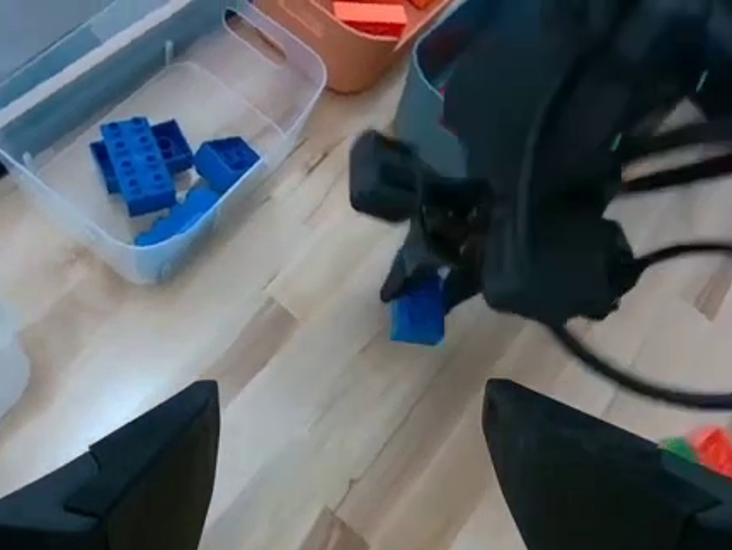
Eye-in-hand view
From the camera's view, which side of the gripper is the orange block @ (712, 443) on, left or right?
right

Which side of the blue brick @ (145, 179), left or right in the camera view, faces away from the orange block @ (712, 443)?
left

Right or left: which direction should I push the blue block @ (223, 160) to widen its gap from the photo's centre line?
left

Going from the bottom of the image toward the top, which do you get to later: the blue brick @ (145, 179) or the orange block @ (712, 443)?
the blue brick

